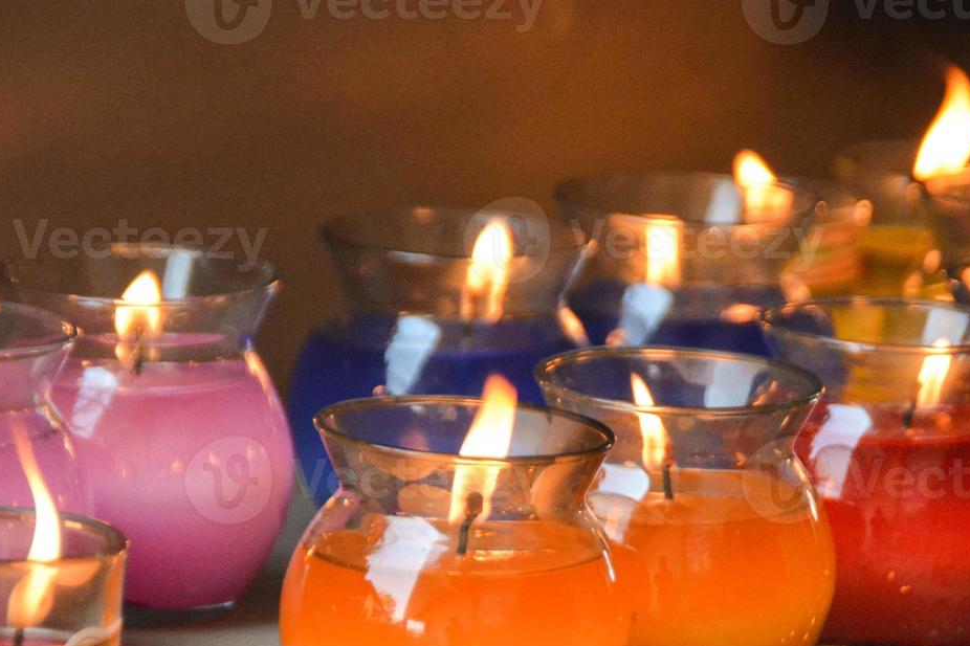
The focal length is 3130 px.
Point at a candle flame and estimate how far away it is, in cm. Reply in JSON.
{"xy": [39, 544], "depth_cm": 60.2}
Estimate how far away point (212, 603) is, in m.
0.728
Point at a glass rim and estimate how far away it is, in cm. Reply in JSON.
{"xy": [465, 402], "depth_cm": 65.3}
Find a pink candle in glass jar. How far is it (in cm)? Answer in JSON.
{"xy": [173, 416], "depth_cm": 70.4}
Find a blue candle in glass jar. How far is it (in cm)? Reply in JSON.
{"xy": [690, 252], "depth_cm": 76.6}
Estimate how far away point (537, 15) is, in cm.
89.5
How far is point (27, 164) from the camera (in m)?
0.786
